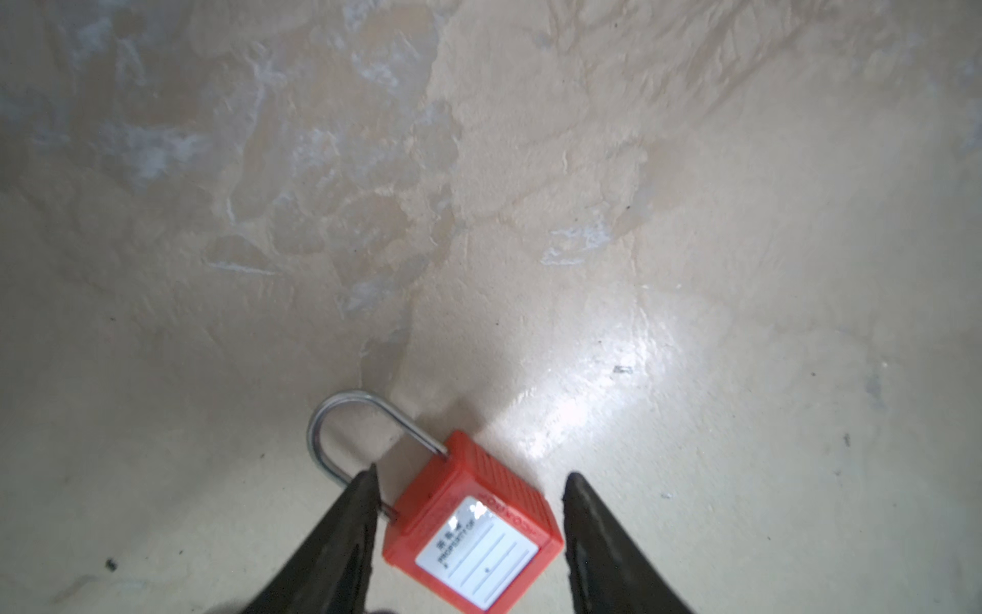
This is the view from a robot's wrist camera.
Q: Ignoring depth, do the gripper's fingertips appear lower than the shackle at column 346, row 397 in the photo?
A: yes
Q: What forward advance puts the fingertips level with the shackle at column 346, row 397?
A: 30 millimeters
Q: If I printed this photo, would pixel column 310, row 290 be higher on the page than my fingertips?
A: yes
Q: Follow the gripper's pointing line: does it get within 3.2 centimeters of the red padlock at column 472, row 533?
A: yes
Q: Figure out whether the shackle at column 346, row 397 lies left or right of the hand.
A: left
